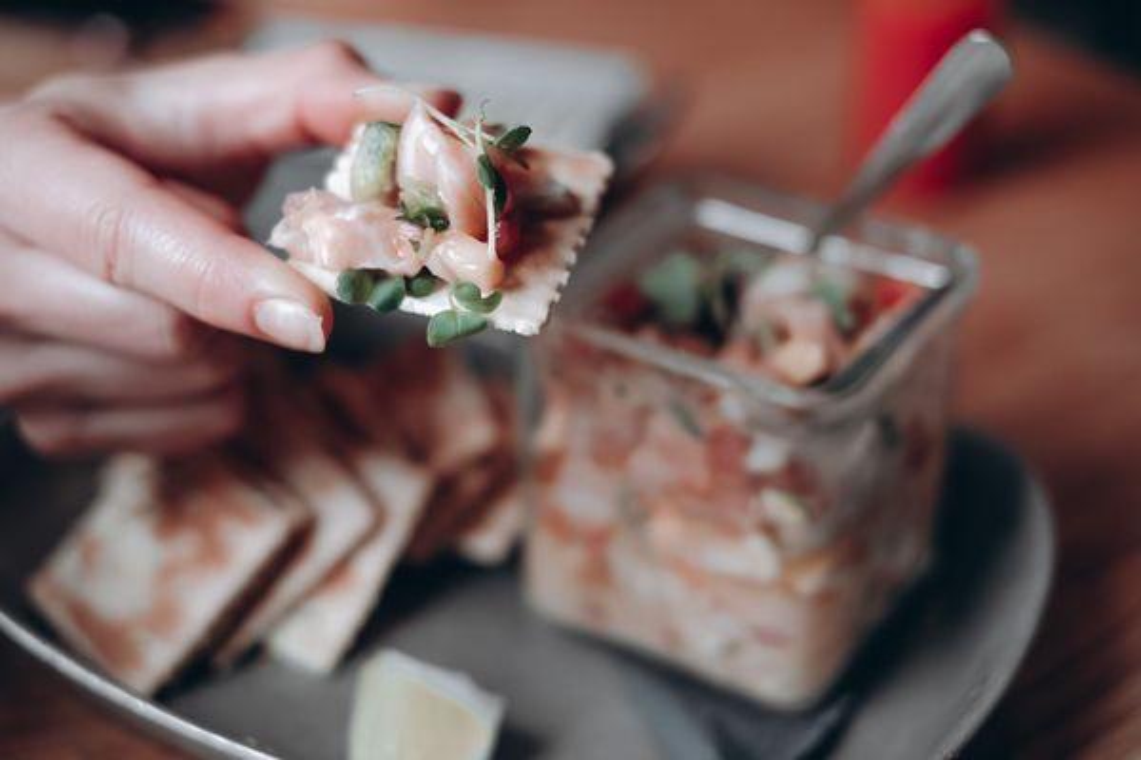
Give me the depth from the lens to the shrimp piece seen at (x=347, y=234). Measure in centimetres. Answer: Along the camera's viewing axis, the shrimp piece seen at (x=347, y=234) is 32 centimeters out.
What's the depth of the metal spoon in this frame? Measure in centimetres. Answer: The metal spoon sits 39 centimeters from the camera.
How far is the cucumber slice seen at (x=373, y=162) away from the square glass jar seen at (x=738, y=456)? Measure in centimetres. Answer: The cucumber slice seen at (x=373, y=162) and the square glass jar seen at (x=738, y=456) sit about 9 centimeters from each other.
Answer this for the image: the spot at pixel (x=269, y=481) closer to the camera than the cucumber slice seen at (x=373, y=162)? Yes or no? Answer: No
